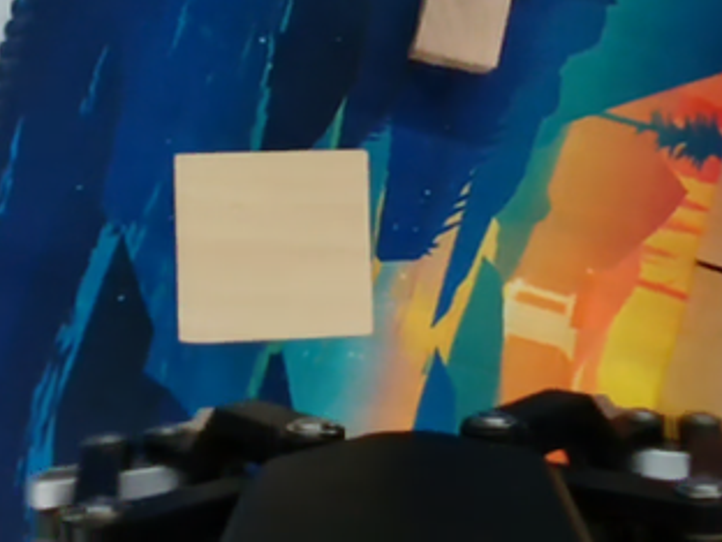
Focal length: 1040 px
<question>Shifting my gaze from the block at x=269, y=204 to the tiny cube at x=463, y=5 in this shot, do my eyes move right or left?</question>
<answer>right</answer>
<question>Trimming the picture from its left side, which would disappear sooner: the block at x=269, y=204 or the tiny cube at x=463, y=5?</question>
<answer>the block</answer>
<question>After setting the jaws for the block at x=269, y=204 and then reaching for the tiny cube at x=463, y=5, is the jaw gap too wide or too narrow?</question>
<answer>too wide</answer>
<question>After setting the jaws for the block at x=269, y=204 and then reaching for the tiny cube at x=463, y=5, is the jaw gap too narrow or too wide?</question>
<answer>too wide</answer>
